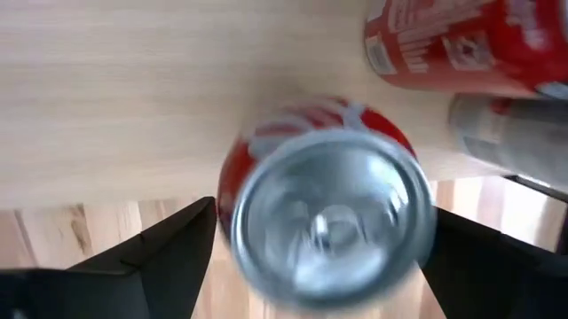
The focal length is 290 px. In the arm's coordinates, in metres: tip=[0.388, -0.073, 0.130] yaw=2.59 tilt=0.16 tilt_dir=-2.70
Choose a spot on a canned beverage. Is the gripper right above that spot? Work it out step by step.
Canned beverage: pixel (324, 208)
Spot straight below the gripper: (316, 208)
Offset right in the picture ≈ -0.003 m
Offset up in the picture ≈ 0.011 m
Picture right, in the arm's axes = (cos(yaw), sin(yaw)) = (cos(2.59), sin(2.59)) = (-0.852, 0.524)
Picture up, in the arm's axes = (-sin(yaw), cos(yaw)) = (-0.524, -0.852)
Move = offset right * picture right + offset up * picture up = -0.003 * (-0.852, 0.524) + 0.011 * (-0.524, -0.852) = (-0.003, -0.011) m
New position = tip + move = (0.388, -0.073) + (-0.003, -0.011) = (0.385, -0.084) m
Distance to move = sqrt((-0.003)^2 + (-0.011)^2) = 0.011 m
Lined up (within 0.02 m)? 0.011 < 0.02, so yes
